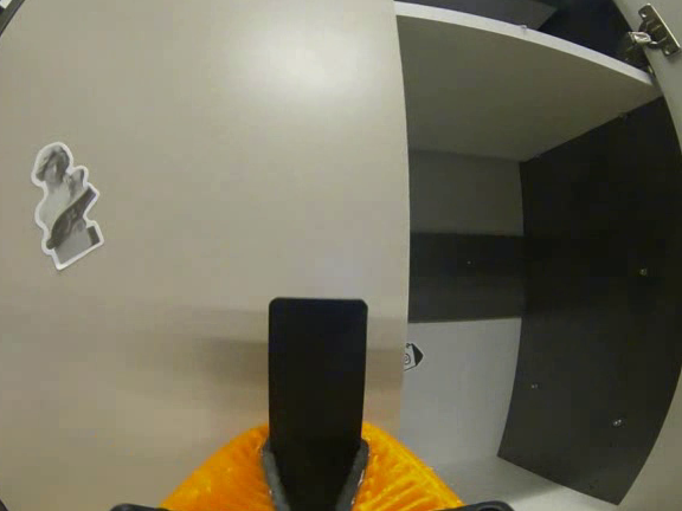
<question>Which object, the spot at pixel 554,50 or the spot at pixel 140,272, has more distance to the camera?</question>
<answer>the spot at pixel 554,50</answer>
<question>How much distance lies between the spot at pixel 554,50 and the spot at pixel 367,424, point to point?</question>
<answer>24.3 cm</answer>
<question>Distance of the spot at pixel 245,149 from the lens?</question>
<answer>13.1 cm</answer>
